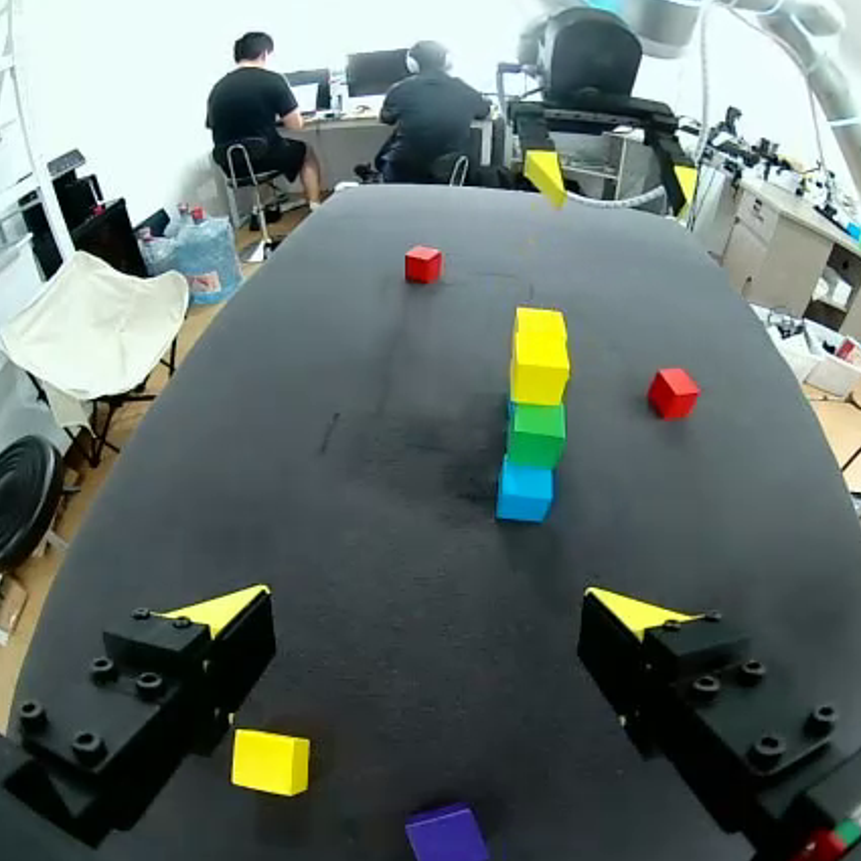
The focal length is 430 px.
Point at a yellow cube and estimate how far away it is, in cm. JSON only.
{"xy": [541, 367], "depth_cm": 23.1}
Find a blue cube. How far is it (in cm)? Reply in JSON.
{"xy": [523, 485], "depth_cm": 24.8}
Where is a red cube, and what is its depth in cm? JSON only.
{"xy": [673, 394], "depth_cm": 30.1}
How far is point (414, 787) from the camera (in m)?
0.16
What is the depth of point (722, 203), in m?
1.60
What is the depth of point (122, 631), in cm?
6.1
